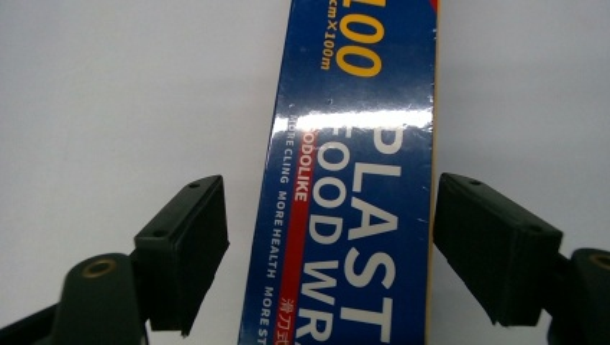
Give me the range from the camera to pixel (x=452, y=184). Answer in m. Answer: around 0.084 metres
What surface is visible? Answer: A plain, pale whitish-grey surface fills the background.
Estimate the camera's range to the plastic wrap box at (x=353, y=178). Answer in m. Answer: around 0.095 metres
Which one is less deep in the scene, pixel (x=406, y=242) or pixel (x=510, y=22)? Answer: pixel (x=406, y=242)
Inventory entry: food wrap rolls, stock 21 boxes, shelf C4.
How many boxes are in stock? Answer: 21 boxes
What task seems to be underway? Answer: Gripping a food wrap box
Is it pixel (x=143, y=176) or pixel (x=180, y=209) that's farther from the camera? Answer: pixel (x=143, y=176)
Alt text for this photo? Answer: A blue box of plastic food wrap lies between two black gripper fingers.
